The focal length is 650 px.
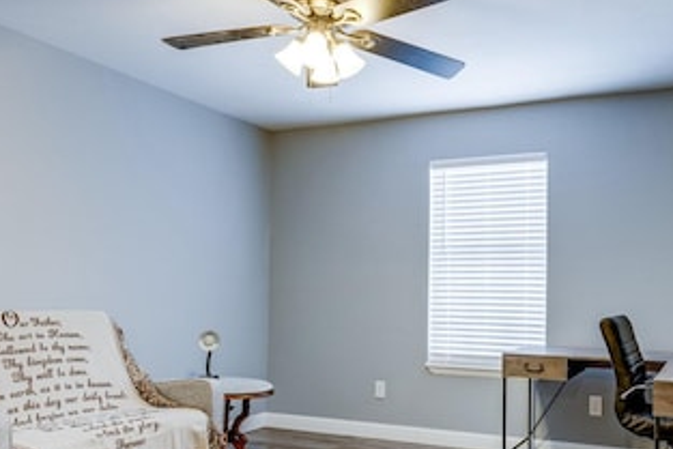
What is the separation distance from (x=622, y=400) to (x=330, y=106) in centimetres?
283

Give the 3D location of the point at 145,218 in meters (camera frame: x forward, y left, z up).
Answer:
(4.35, 1.16, 0.02)

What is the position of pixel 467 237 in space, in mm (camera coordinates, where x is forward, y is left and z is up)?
(4495, -943, -96)

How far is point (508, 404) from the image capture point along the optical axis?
4.14 metres

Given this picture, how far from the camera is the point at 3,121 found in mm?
3657

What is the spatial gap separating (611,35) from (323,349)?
3.05 metres

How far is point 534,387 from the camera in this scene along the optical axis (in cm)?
402

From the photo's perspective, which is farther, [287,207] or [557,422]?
[287,207]

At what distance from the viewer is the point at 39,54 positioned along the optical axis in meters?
3.83

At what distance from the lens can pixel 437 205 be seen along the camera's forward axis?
4636mm

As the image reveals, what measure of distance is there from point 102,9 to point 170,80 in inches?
38.1

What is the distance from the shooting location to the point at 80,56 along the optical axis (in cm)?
403

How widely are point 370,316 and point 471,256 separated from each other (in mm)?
915

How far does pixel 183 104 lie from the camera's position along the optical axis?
15.4 feet

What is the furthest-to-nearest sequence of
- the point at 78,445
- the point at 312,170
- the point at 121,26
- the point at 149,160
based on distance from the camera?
the point at 312,170, the point at 149,160, the point at 121,26, the point at 78,445

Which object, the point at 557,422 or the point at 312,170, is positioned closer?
the point at 557,422

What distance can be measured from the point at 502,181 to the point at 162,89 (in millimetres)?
2296

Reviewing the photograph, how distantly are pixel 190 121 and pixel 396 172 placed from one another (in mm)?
1456

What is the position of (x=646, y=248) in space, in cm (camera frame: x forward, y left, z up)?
(379, -195, -14)

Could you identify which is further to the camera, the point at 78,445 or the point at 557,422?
the point at 557,422

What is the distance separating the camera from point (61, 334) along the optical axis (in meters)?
3.58

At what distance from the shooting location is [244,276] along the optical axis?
16.8ft

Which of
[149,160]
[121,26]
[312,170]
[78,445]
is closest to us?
[78,445]
